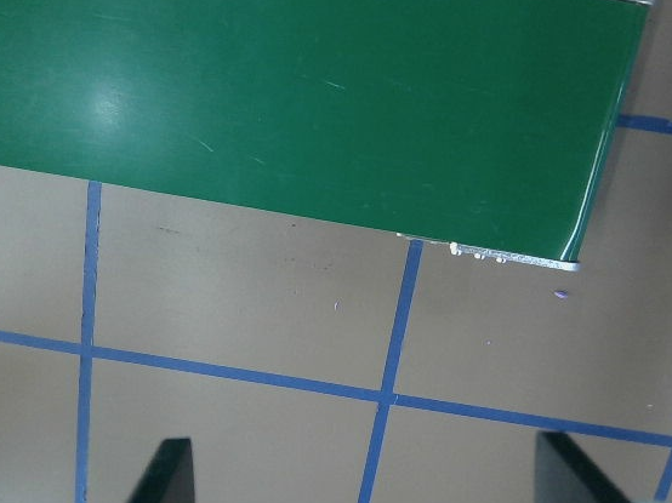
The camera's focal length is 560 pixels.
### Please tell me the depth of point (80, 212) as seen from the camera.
425 mm

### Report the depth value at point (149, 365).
460 mm

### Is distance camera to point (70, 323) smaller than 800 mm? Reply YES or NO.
YES

